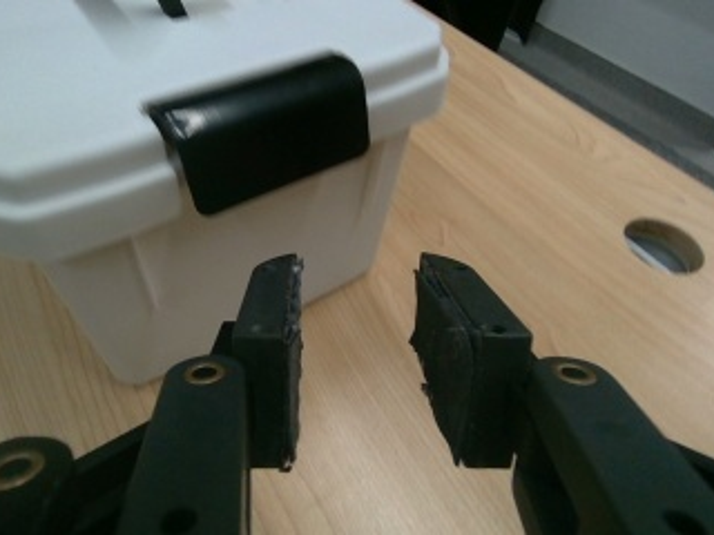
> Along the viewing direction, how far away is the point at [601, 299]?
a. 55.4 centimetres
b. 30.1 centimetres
b
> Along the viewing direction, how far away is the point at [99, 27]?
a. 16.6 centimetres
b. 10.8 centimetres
a
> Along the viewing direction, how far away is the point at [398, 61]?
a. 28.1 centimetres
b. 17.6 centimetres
b
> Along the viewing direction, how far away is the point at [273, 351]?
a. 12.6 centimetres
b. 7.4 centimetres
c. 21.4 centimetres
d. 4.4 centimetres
b
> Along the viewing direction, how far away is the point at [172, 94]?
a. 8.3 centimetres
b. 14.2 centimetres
b
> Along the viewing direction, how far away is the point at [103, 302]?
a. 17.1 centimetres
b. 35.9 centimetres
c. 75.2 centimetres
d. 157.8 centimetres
a
